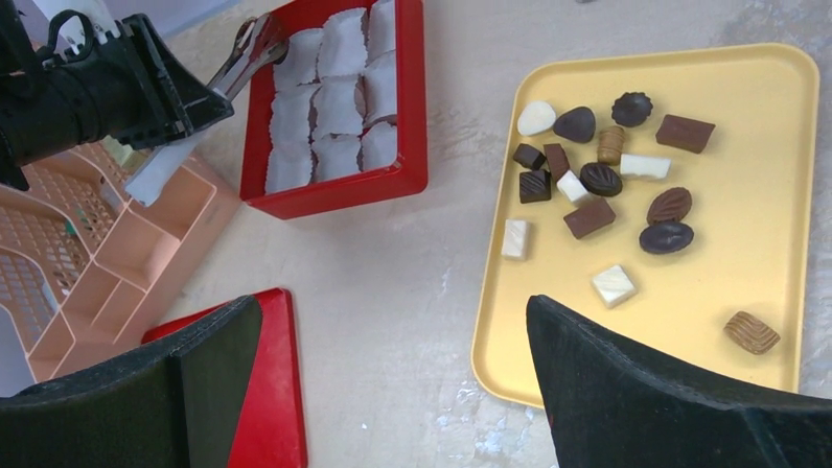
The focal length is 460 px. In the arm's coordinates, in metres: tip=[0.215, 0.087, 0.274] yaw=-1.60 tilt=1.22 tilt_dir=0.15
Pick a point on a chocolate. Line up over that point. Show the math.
Chocolate: pixel (686, 133)
Where the gripper would land: (540, 356)
Offset right in the image: about 0.130 m
Offset up in the image: about 0.164 m
Image right, in the arm's axes = (cos(yaw), sin(yaw)) = (cos(-1.60), sin(-1.60)) = (-0.029, -1.000)
Image up, in the arm's axes = (-sin(yaw), cos(yaw)) = (1.000, -0.029)
Move = offset right * image right + offset up * image up = 0.130 * (-0.029, -1.000) + 0.164 * (1.000, -0.029) = (0.160, -0.135) m
Target = tip + move = (0.215, 0.087) + (0.160, -0.135) = (0.375, -0.048) m
Distance to move = sqrt(0.160^2 + (-0.135)^2) = 0.209 m
Lined up before the move (within 0.02 m)? 0.209 >= 0.02, so no
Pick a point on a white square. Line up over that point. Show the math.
White square: pixel (611, 282)
Where the gripper would land: (540, 356)
Offset right in the image: about 0.062 m
Offset up in the image: about 0.053 m
Image right, in the arm's axes = (cos(yaw), sin(yaw)) = (cos(-1.60), sin(-1.60)) = (-0.029, -1.000)
Image up, in the arm's axes = (-sin(yaw), cos(yaw)) = (1.000, -0.029)
Move = offset right * image right + offset up * image up = 0.062 * (-0.029, -1.000) + 0.053 * (1.000, -0.029) = (0.051, -0.064) m
Target = tip + move = (0.215, 0.087) + (0.051, -0.064) = (0.266, 0.023) m
Distance to move = sqrt(0.051^2 + (-0.064)^2) = 0.082 m
Lined up before the move (within 0.02 m)? 0.082 >= 0.02, so no
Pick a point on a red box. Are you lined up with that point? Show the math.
Red box: pixel (393, 182)
Where the gripper would land: (540, 356)
Offset right in the image: about -0.116 m
Offset up in the image: about 0.167 m
Image right, in the arm's axes = (cos(yaw), sin(yaw)) = (cos(-1.60), sin(-1.60)) = (-0.029, -1.000)
Image up, in the arm's axes = (-sin(yaw), cos(yaw)) = (1.000, -0.029)
Move = offset right * image right + offset up * image up = -0.116 * (-0.029, -1.000) + 0.167 * (1.000, -0.029) = (0.170, 0.111) m
Target = tip + move = (0.215, 0.087) + (0.170, 0.111) = (0.385, 0.198) m
Distance to move = sqrt(0.170^2 + 0.111^2) = 0.203 m
Lined up (within 0.02 m)? 0.203 >= 0.02, so no
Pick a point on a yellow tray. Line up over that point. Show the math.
Yellow tray: pixel (744, 88)
Where the gripper would land: (540, 356)
Offset right in the image: about 0.176 m
Offset up in the image: about 0.198 m
Image right, in the arm's axes = (cos(yaw), sin(yaw)) = (cos(-1.60), sin(-1.60)) = (-0.029, -1.000)
Image up, in the arm's axes = (-sin(yaw), cos(yaw)) = (1.000, -0.029)
Move = offset right * image right + offset up * image up = 0.176 * (-0.029, -1.000) + 0.198 * (1.000, -0.029) = (0.193, -0.182) m
Target = tip + move = (0.215, 0.087) + (0.193, -0.182) = (0.408, -0.095) m
Distance to move = sqrt(0.193^2 + (-0.182)^2) = 0.265 m
Lined up before the move (within 0.02 m)? 0.265 >= 0.02, so no
